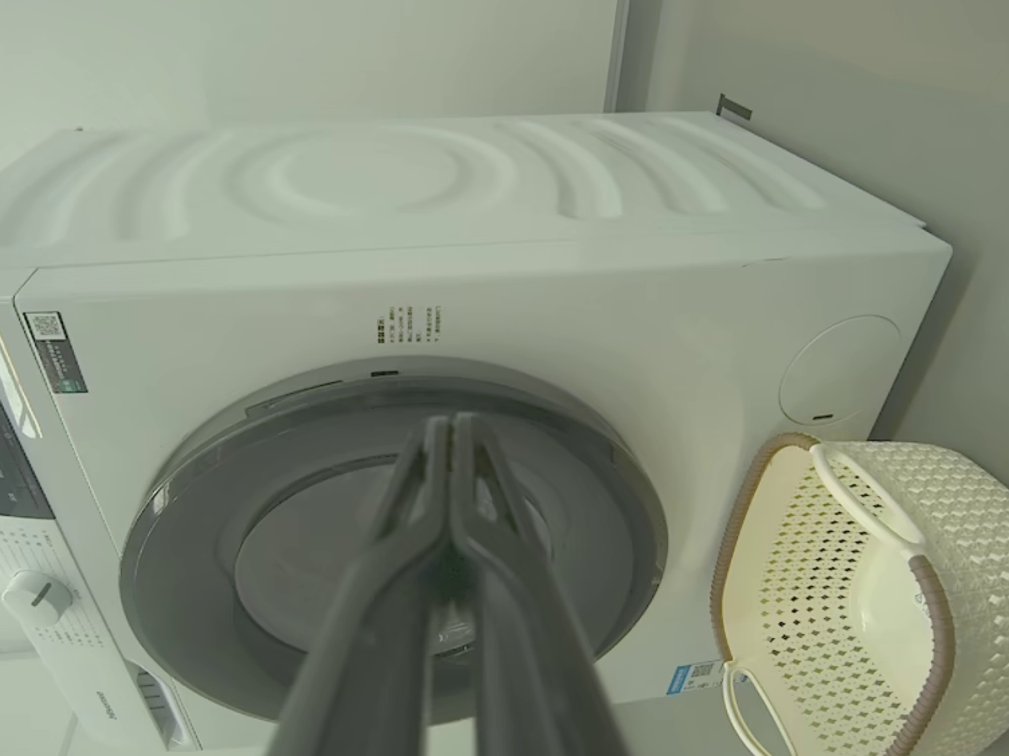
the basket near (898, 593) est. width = 30.5 cm.
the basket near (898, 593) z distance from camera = 59.1 cm.
